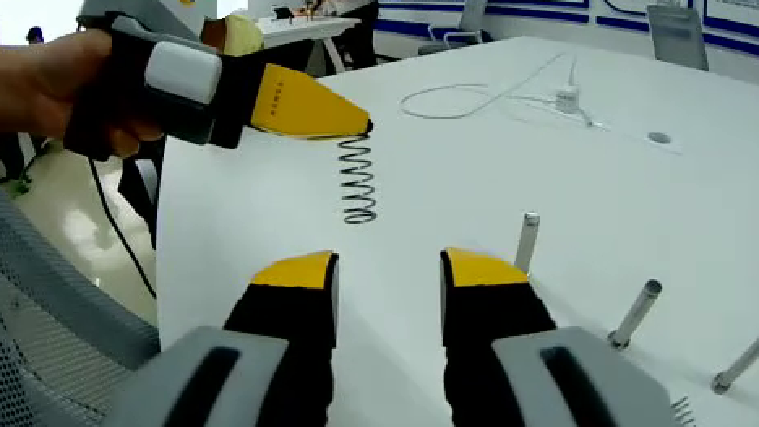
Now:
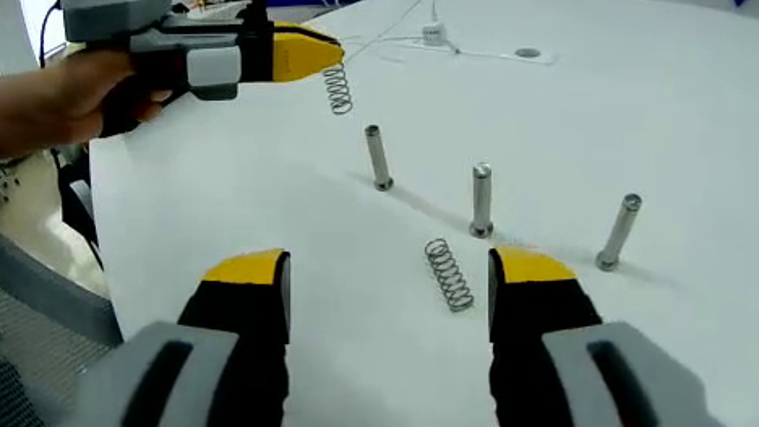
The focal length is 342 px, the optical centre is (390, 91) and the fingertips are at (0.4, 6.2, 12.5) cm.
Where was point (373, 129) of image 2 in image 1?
[533, 217]
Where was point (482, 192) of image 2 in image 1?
[647, 310]
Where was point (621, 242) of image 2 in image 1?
[744, 368]
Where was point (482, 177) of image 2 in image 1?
[655, 296]
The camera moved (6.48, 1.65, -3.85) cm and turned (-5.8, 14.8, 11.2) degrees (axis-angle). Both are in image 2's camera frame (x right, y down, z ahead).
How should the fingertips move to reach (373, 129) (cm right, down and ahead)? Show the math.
Match in image 1: (533, 217)
Lens distortion: too large to triangulate
Estimated depth ≈ 26.9 cm
Right of the camera = (x − centre x) × depth ÷ focal length = (373 − 390) × 26.9 ÷ 342 = -1.3 cm
Down from the camera = (y − centre y) × depth ÷ focal length = (129 − 91) × 26.9 ÷ 342 = 3.0 cm
Offset = (right, down, depth) − fingertips = (-1.3, 3.0, 26.9) − (0.4, 6.2, 12.5) = (-1.7, -3.2, 14.4) cm
Between the fingers? no
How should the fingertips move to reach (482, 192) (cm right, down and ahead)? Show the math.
Match in image 1: (647, 310)
Lens distortion: too large to triangulate
Estimated depth ≈ 20.2 cm
Right of the camera ≈ 5.7 cm
Down from the camera ≈ 6.3 cm
Offset = (right, down, depth) − fingertips = (5.7, 6.3, 20.2) − (0.4, 6.2, 12.5) = (5.3, 0.1, 7.7) cm
Between the fingers? no
